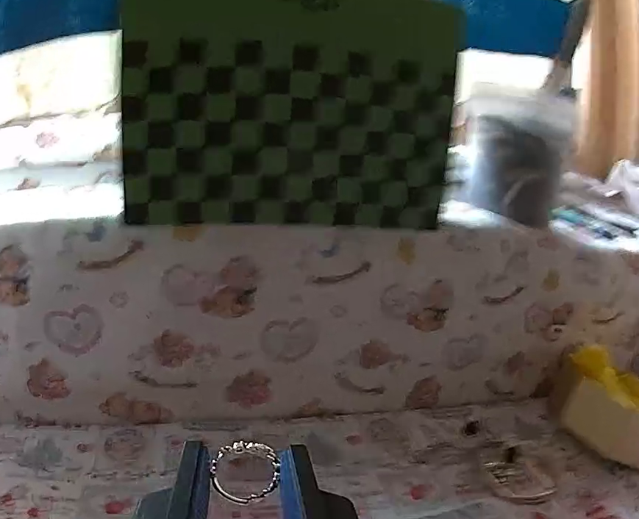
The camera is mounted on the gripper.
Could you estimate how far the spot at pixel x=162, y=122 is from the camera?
19.4 cm
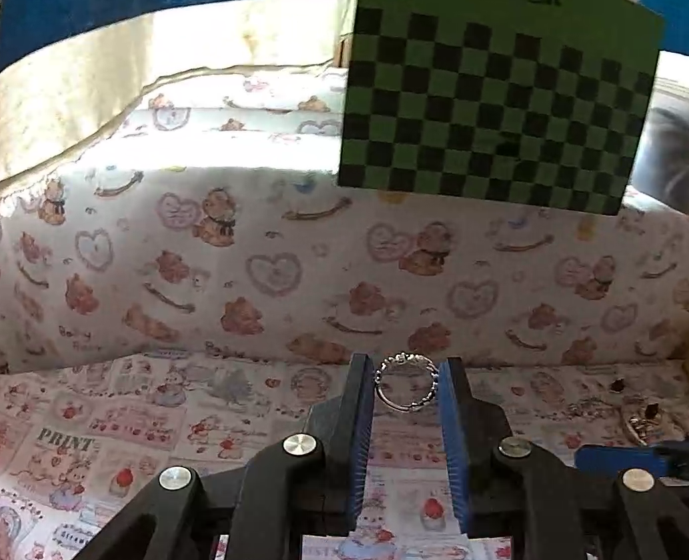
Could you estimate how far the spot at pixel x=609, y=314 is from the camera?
27.2 cm
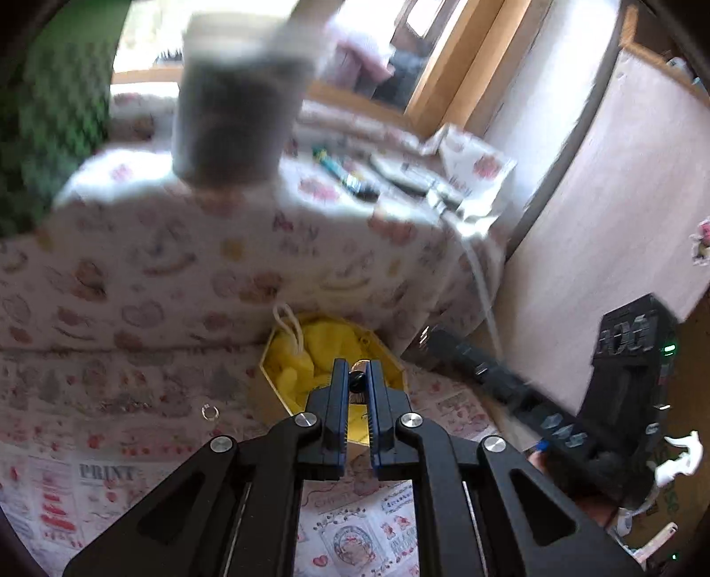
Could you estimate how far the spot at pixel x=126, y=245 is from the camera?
11.6 cm
